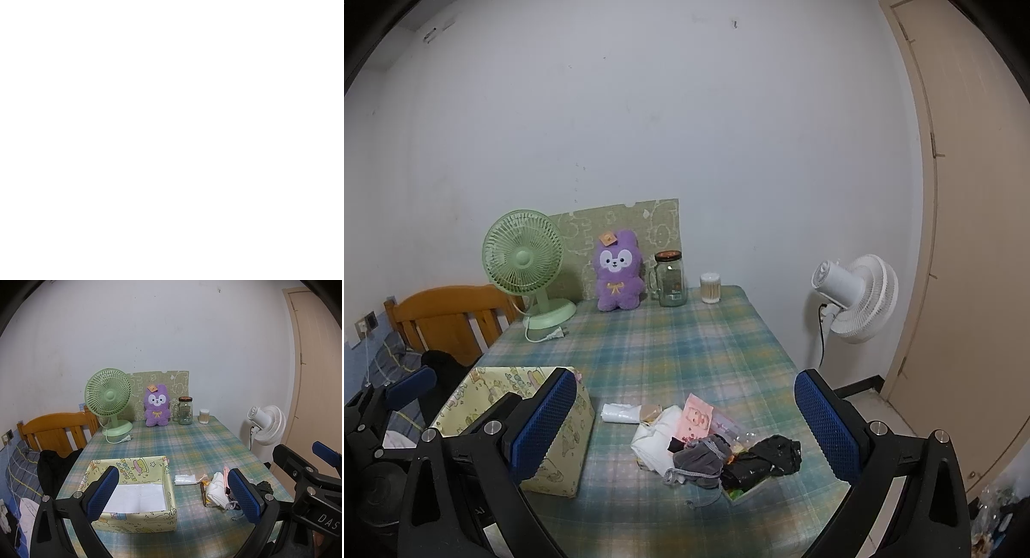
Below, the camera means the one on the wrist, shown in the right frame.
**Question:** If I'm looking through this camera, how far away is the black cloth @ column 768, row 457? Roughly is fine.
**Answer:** 0.23 m

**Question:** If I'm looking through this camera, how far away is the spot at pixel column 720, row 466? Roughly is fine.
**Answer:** 0.24 m

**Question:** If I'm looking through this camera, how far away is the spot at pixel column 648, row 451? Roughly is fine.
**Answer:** 0.25 m

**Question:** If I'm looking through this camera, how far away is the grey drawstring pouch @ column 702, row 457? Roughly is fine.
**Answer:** 0.24 m

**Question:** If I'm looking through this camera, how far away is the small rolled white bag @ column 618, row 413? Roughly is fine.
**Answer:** 0.35 m

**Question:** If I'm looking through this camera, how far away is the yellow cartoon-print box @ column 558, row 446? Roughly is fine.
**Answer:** 0.22 m

